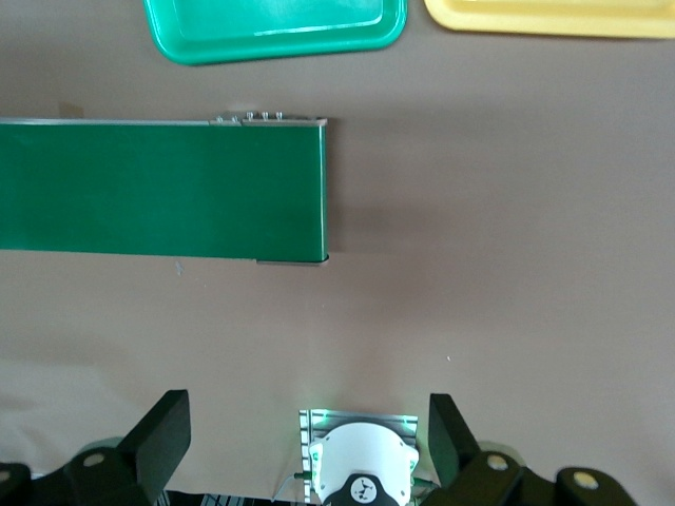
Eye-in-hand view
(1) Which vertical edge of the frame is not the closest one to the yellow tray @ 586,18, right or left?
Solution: Left.
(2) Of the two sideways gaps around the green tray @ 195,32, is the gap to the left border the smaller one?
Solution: Yes.
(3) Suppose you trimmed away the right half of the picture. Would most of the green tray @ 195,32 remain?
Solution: Yes.
